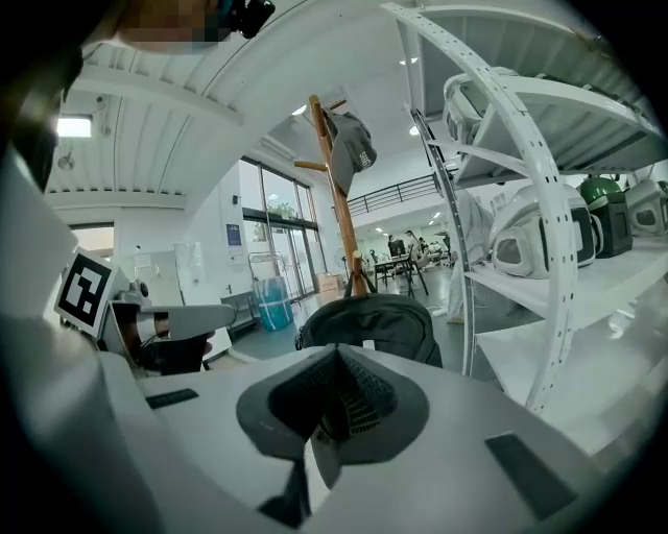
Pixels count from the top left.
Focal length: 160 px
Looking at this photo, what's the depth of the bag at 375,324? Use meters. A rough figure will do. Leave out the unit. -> 0.30
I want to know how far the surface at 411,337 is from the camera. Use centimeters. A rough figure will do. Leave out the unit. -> 24
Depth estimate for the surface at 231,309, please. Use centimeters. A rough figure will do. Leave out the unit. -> 15
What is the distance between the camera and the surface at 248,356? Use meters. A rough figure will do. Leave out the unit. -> 1.73
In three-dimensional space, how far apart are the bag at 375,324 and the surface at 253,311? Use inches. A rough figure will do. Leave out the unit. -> 131
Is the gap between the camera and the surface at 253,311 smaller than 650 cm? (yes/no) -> Yes.
